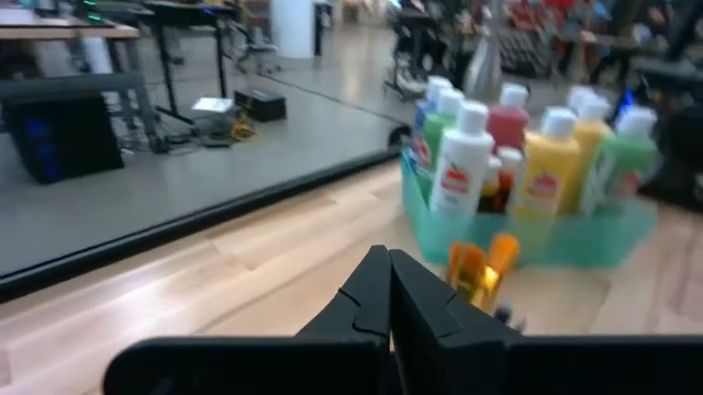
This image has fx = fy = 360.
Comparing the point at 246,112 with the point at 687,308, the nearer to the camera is the point at 687,308.
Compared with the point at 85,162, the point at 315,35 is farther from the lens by 11 ft.
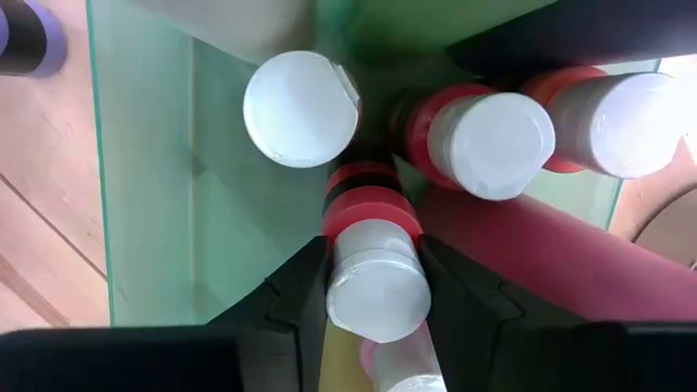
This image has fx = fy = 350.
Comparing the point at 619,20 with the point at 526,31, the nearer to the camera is the point at 619,20.
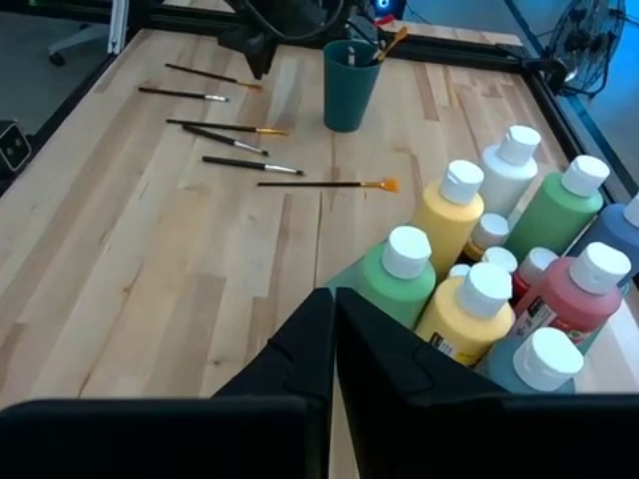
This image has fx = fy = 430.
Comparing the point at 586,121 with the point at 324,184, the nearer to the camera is the point at 324,184.
